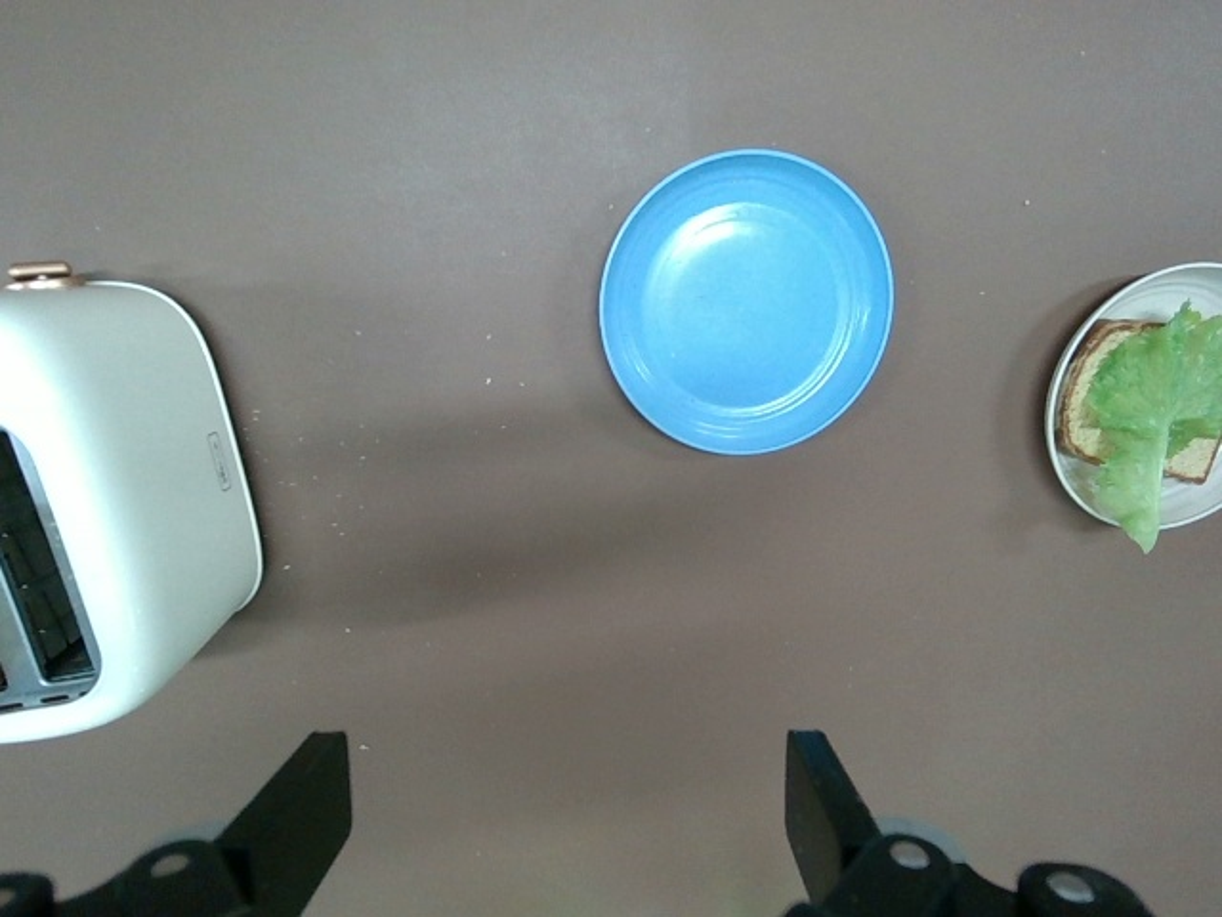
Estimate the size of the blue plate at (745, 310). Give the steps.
Real size ≈ 19.8 cm
Opposite edges: (746, 151), (746, 453)
Size in the image = 453 - 151 = 302 px
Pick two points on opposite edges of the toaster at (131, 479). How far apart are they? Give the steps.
Real size ≈ 24.7 cm
Opposite edges: (131, 283), (131, 709)
Size in the image = 709 - 283 = 426 px
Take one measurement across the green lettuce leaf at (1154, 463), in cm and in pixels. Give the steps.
Real size ≈ 14.9 cm
Opposite edges: (1154, 329), (1154, 543)
Size in the image = 543 - 329 = 214 px
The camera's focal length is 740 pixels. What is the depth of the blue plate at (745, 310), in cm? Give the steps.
Distance from the camera = focal length × real size / size in the image = 740 × 19.8 / 302 = 48.5 cm
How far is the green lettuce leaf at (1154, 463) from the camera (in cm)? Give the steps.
Distance from the camera = focal length × real size / size in the image = 740 × 14.9 / 214 = 51.5 cm
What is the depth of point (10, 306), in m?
0.341
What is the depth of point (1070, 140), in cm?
50.2
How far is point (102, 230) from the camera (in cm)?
46.1
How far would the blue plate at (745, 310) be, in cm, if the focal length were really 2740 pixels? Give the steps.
Distance from the camera = focal length × real size / size in the image = 2740 × 19.8 / 302 = 179.6 cm
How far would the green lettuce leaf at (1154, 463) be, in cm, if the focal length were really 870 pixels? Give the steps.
Distance from the camera = focal length × real size / size in the image = 870 × 14.9 / 214 = 60.6 cm
